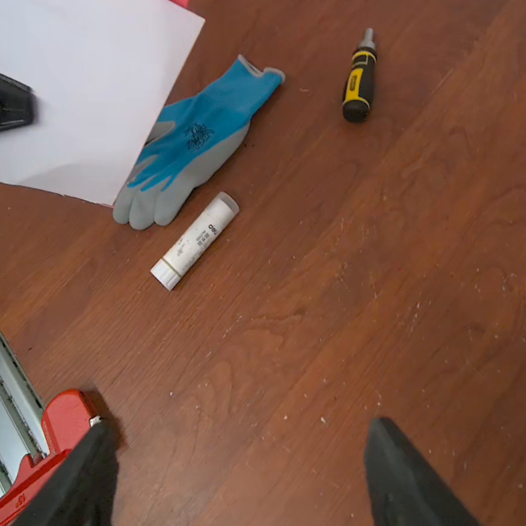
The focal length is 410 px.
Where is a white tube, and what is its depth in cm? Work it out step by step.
Location: (221, 211)
Endpoints: (159, 281), (232, 199)
Size in the image = √((232 − 159)² + (281 − 199)²) = 110 px
Real size ≈ 9.6 cm
Depth = focal length × real size / size in the image = 410 × 9.6 / 110 = 35.8 cm
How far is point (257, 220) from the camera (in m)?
0.400
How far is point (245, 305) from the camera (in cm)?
36.3
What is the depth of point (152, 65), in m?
0.176
